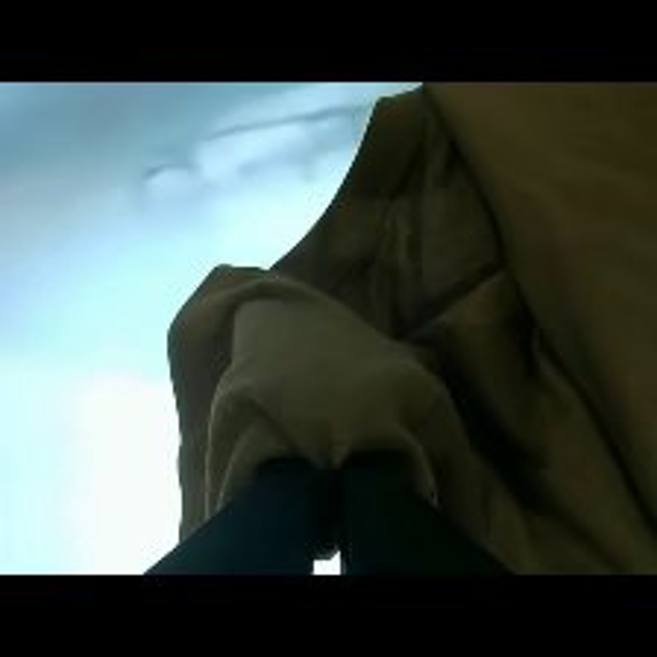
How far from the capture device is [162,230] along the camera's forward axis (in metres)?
0.374

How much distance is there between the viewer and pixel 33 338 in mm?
379

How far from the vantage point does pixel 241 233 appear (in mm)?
360

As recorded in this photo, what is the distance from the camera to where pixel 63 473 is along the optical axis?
35.6 centimetres

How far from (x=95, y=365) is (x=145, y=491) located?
2.83 inches

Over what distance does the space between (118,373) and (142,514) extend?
0.072m

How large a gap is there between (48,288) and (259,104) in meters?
0.152

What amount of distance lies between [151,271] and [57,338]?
2.46 inches

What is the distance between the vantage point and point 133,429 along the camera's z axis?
1.151ft

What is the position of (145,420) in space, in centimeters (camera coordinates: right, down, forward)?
(-8.0, 4.0, 35.0)

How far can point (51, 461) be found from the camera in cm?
36.0

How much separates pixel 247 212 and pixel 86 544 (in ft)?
0.602

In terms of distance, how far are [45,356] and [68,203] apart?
8.7 cm

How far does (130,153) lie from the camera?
39.1cm

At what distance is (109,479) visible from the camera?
34.8 cm

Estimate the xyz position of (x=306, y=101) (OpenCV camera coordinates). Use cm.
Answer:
(0.0, -12.5, 36.9)

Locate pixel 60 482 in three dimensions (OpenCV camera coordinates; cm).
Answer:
(-12.4, 7.2, 35.6)

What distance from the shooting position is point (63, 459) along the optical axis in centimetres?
35.8
